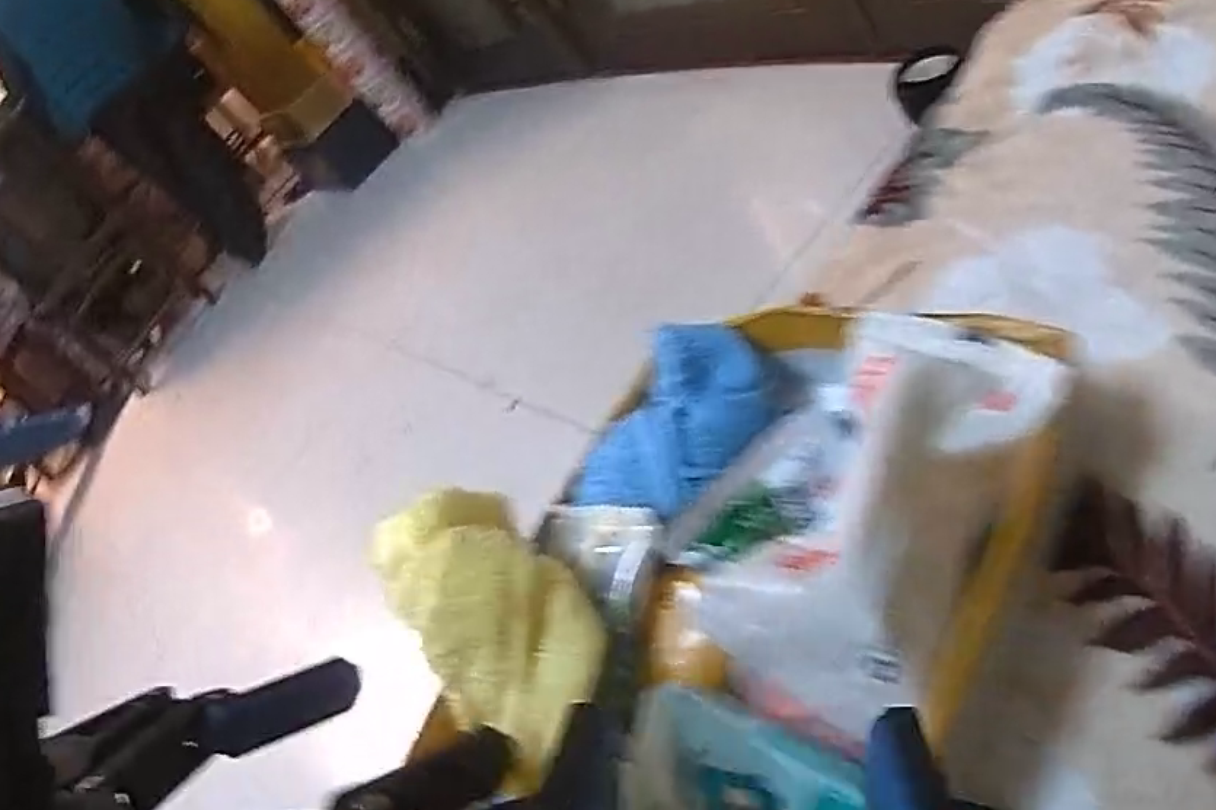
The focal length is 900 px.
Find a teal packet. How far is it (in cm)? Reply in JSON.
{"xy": [750, 807], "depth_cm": 23.3}
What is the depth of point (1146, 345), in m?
0.299
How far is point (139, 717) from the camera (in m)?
0.224
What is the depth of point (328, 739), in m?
1.079
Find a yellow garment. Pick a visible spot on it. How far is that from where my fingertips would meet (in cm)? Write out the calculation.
Where the fingertips would meet: pixel (747, 771), depth ≈ 12.9 cm
Yellow garment: pixel (503, 603), depth ≈ 28.7 cm
Forward = object depth − fingertip depth = 28.7 − 12.9 = 15.8 cm
Right of the fingertips ≈ -7.9 cm
Down from the fingertips ≈ -1.0 cm
Total distance = √(forward² + right² + down²) = √(15.8² + (-7.9)² + (-1.0)²) = 17.7 cm
